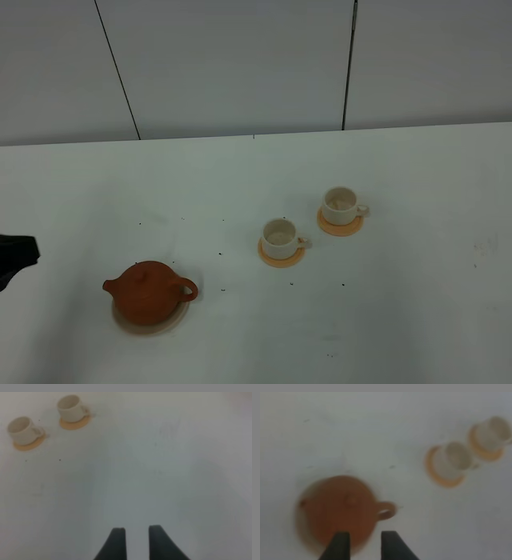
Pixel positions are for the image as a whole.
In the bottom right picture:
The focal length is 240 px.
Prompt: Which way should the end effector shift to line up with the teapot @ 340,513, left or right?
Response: Going by the photo, left.

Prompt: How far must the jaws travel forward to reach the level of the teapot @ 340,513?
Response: Roughly 0.173m.

